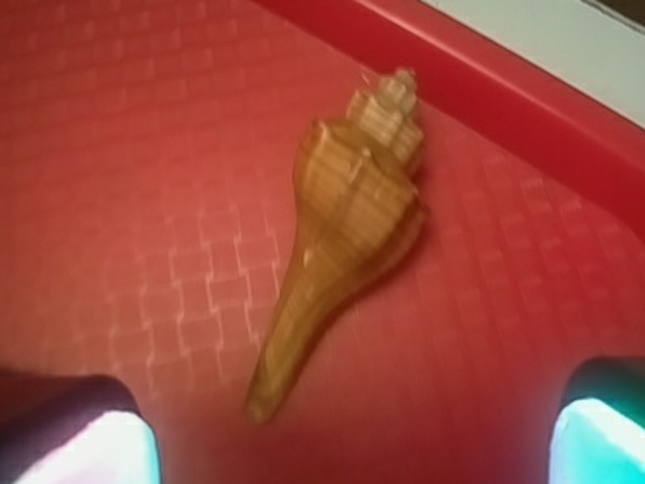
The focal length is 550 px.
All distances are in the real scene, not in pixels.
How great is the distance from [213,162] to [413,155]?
0.181 ft

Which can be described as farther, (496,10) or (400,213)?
(496,10)

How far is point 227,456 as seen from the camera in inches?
5.18

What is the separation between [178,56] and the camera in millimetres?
156

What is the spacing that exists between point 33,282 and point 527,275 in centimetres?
12.9

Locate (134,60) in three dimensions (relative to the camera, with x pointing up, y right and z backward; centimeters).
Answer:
(5.3, -5.5, -15.5)

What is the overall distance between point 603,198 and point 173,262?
116 mm

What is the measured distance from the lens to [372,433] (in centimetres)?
13.3

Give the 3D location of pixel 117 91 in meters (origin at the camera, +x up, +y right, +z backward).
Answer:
(0.043, -0.059, -0.153)

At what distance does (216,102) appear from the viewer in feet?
0.500

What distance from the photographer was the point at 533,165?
14.8 cm

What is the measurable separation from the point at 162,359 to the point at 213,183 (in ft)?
0.155

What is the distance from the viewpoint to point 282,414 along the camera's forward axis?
0.439ft

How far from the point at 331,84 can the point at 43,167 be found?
83mm

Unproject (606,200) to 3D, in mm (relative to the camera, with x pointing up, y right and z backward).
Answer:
(11, 77, -143)

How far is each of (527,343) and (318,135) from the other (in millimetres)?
74

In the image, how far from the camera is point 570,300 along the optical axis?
5.52 inches

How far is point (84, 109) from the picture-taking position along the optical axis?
0.152 m

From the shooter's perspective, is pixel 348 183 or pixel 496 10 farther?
pixel 496 10

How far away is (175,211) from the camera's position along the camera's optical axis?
145 millimetres
